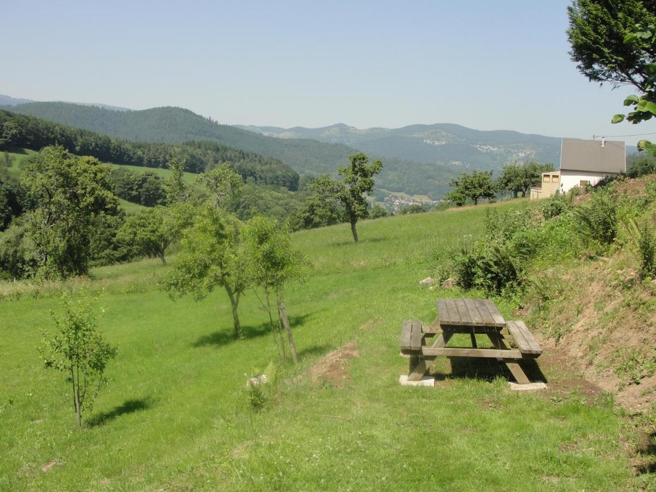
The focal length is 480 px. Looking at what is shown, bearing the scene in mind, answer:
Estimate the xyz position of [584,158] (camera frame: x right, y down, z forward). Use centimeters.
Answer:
(3007, -1030, 5584)

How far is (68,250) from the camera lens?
39.0 metres

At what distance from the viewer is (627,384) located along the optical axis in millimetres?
7641

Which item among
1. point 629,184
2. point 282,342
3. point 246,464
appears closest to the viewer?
point 246,464

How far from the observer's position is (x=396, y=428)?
7.43 meters

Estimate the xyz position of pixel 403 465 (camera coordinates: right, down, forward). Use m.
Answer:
(0.99, 2.89, 6.26)

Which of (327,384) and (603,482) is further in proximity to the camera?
(327,384)

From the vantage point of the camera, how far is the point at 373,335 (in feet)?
43.3

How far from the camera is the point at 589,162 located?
182 ft

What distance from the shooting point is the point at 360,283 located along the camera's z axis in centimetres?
2641

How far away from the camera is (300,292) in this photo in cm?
2772

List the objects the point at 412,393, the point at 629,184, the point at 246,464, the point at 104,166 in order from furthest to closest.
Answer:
the point at 104,166, the point at 629,184, the point at 412,393, the point at 246,464

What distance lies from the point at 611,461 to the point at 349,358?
6577 millimetres

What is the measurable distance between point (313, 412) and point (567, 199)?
17721 millimetres

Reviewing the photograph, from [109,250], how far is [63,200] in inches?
1255

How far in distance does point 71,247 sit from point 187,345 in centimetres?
2404

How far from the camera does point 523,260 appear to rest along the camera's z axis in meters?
14.7

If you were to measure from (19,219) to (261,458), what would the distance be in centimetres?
7271

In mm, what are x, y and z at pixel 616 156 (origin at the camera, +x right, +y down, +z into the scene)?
(33802, -10521, 55656)

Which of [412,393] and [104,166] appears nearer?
[412,393]

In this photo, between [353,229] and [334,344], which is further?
[353,229]

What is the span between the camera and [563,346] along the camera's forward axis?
33.0 ft

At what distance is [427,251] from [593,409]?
874 inches
